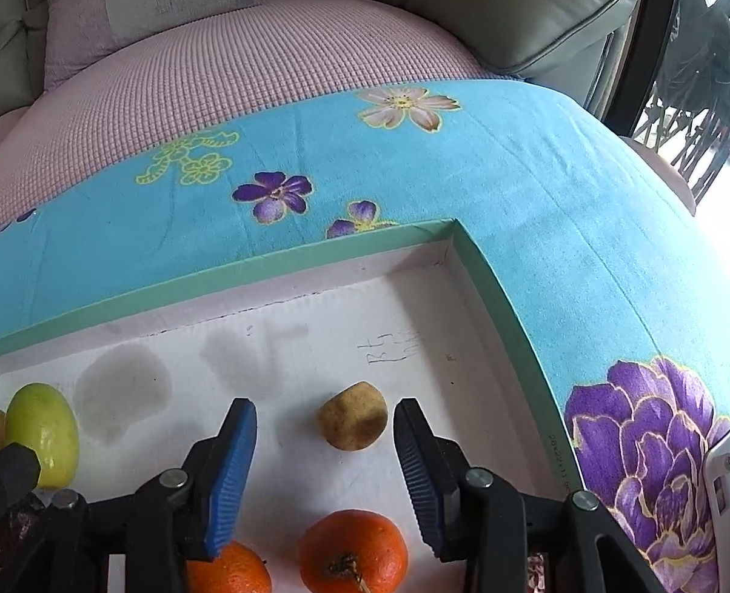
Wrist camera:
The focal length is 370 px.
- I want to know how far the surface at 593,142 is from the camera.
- 25.2 centimeters
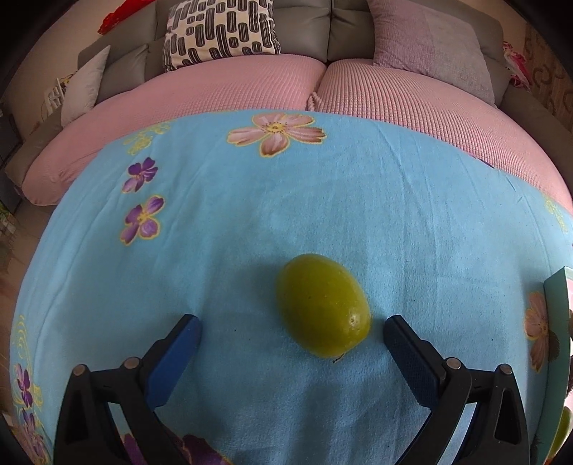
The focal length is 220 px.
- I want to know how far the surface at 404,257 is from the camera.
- 12.1 centimeters
